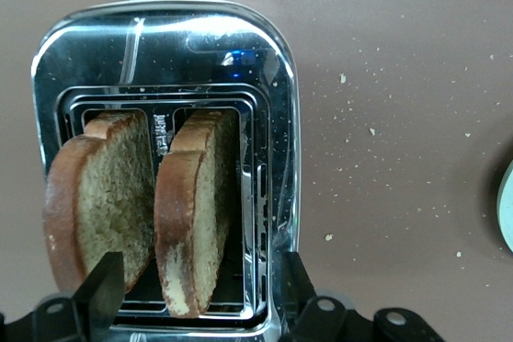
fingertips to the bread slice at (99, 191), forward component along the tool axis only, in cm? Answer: Approx. 2.1 cm.
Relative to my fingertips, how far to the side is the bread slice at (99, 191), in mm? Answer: Left 54 mm.
